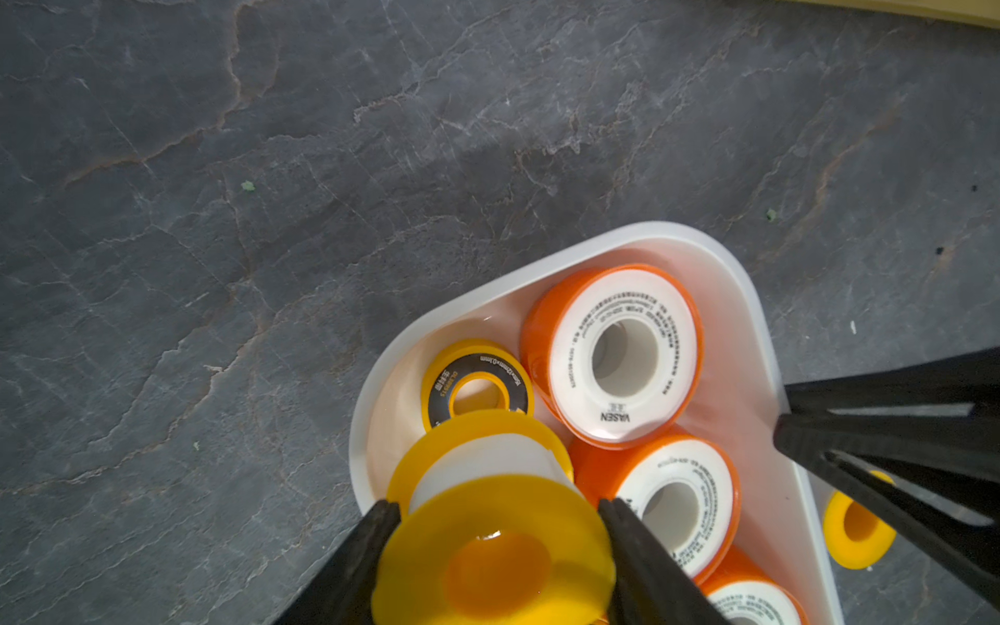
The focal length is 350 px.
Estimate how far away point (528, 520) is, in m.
0.08
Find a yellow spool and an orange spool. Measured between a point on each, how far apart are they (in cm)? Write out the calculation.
Yellow spool: pixel (859, 537), depth ~ 21.2 cm
Orange spool: pixel (612, 348), depth ~ 15.1 cm
Gap in the image plane ~ 20.5 cm
Depth gap = 21.2 - 15.1 = 6.1 cm
Straight-line distance = sqrt(gap in the image plane**2 + depth gap**2) = sqrt(20.5**2 + 6.1**2) = 21.4 cm
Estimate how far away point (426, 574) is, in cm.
7.6
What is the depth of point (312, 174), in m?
0.16
